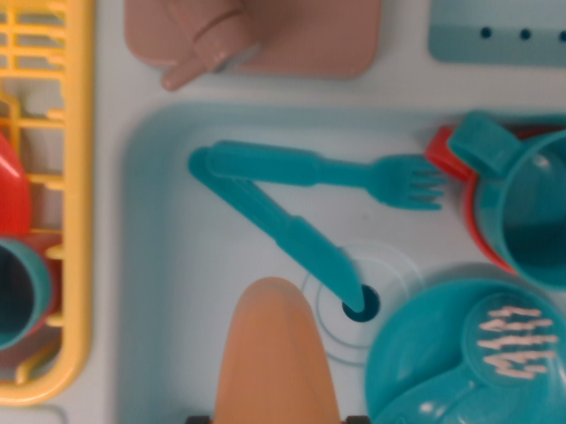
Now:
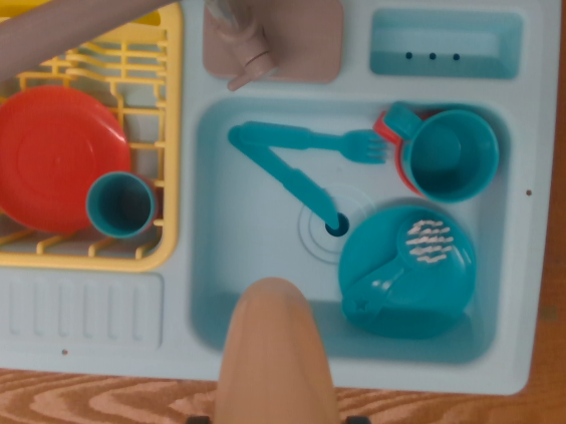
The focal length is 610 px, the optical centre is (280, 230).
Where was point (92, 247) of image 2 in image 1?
out of view
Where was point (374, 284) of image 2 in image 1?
[424, 408]
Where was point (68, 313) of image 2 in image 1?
out of view
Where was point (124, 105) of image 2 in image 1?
[22, 114]
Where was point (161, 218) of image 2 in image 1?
[59, 312]
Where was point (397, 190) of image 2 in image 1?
[460, 253]
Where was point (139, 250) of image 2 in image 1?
[24, 367]
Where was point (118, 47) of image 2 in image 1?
[3, 19]
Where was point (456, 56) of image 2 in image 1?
[564, 35]
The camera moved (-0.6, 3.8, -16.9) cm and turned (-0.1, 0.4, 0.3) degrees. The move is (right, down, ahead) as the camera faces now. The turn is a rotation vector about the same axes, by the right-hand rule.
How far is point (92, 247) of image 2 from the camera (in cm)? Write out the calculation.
Same point in image 1: out of view, so can't triangulate
Estimated depth: about 40.1 cm
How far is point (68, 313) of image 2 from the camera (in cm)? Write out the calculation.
Same point in image 1: out of view, so can't triangulate
Estimated depth: about 40.8 cm
